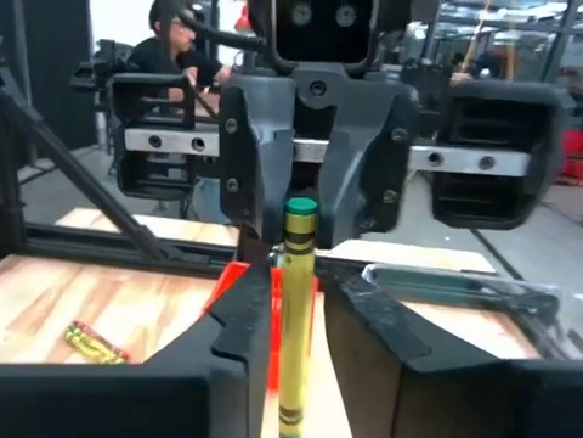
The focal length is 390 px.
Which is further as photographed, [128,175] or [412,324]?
[128,175]

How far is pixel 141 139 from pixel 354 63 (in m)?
0.100

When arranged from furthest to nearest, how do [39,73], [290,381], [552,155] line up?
[39,73], [552,155], [290,381]

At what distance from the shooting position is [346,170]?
0.111 m

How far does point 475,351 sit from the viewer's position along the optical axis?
65 millimetres

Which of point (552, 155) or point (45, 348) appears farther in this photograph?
point (45, 348)

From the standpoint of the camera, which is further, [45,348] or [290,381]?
[45,348]

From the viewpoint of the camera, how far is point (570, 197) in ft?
13.590

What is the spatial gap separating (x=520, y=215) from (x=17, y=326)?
0.490 m

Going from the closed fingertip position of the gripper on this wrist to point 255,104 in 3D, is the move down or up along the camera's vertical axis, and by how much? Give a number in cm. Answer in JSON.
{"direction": "up", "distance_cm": 5.9}

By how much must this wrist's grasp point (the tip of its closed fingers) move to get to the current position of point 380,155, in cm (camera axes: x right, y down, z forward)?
(2.9, -4.1, 3.7)

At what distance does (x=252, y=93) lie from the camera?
142 millimetres

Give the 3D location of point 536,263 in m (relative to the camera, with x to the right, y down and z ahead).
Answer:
(1.643, 0.297, 2.738)

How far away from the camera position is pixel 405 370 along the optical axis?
6.2 centimetres

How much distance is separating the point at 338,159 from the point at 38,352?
42.2 cm

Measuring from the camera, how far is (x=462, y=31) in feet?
13.058

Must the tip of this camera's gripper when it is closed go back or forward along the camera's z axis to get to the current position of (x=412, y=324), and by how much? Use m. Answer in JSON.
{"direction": "back", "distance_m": 0.038}

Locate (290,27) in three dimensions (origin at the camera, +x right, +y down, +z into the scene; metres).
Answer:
(0.000, -0.083, 0.170)

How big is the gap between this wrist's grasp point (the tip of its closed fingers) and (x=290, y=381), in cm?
3.1

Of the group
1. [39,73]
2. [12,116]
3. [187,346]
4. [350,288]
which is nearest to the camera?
[187,346]

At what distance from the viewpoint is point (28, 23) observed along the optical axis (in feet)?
9.100

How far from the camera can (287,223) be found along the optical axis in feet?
0.323

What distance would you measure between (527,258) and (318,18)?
3.089 meters

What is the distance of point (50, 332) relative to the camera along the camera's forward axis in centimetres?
42.0

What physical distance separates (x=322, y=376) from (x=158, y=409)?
1.361ft

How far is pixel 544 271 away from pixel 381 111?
2.972 metres

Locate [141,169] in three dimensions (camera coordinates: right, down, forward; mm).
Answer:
(-72, -24, 184)
